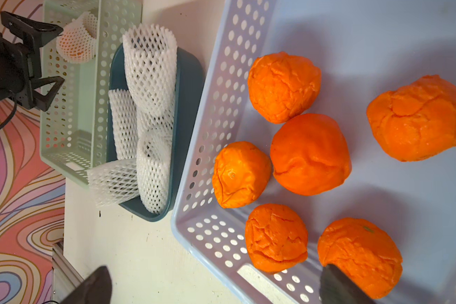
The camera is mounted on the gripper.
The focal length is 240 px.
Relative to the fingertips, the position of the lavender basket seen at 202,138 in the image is higher.
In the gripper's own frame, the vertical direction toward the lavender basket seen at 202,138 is down.
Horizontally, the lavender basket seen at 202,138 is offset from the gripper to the left.
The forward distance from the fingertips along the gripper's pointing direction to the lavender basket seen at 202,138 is 0.181m.
